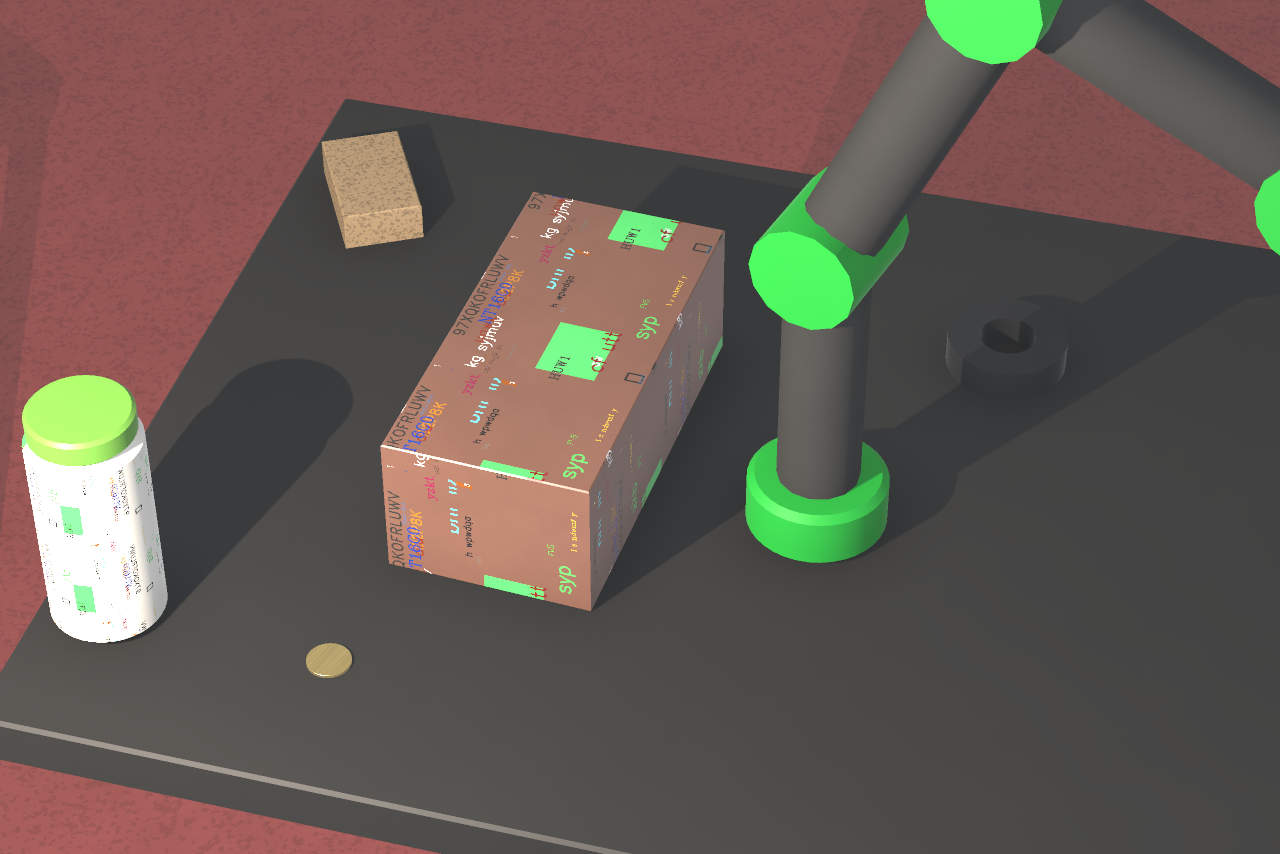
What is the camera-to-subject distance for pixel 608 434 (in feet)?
5.387

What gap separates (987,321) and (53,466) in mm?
559

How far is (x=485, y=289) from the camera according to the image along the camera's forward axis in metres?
1.733

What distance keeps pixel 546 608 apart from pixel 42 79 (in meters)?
1.974

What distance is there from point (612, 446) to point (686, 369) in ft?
0.439

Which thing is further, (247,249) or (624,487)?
(247,249)

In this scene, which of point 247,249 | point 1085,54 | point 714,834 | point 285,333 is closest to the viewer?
point 1085,54

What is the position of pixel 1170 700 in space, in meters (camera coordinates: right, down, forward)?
(0.273, 0.141, 1.615)

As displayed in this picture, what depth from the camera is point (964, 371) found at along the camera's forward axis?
1796mm

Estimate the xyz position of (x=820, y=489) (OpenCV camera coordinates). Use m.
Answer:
(0.096, 0.033, 1.674)

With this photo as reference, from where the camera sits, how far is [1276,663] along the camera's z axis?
1635mm

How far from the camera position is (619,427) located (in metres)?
1.646

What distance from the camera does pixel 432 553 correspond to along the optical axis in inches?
65.96

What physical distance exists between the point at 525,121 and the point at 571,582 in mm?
1816

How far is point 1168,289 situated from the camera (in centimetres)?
187.0

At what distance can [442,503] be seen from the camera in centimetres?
164.8

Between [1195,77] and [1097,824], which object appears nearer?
[1195,77]
